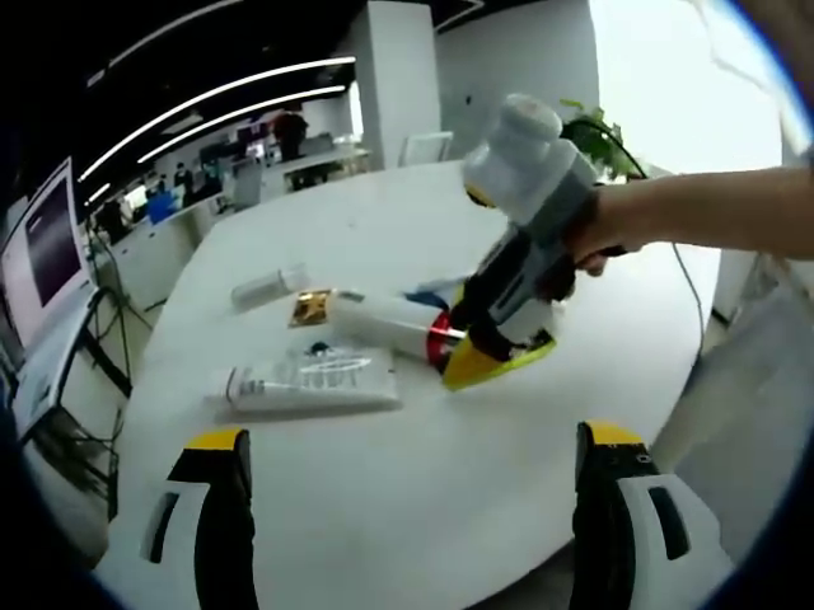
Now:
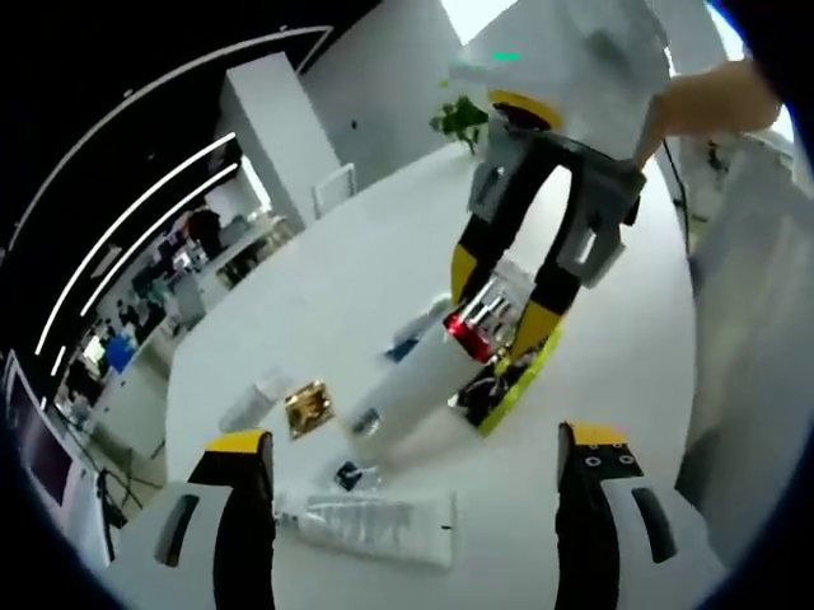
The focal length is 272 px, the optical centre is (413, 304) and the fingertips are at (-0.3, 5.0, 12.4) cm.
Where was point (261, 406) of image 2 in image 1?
[276, 290]
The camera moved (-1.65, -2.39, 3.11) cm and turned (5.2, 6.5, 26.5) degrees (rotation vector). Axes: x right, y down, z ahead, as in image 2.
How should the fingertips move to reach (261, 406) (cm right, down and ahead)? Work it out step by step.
Same point in image 1: (276, 290)
Lens distortion: too large to triangulate
Depth ≈ 28.9 cm
Right of the camera ≈ -19.4 cm
Down from the camera ≈ 12.9 cm
From the fingertips = (right, down, depth) - fingertips = (-19.4, 12.9, 28.9) - (-0.3, 5.0, 12.4) = (-19.1, 7.9, 16.5) cm
Between the fingers? no
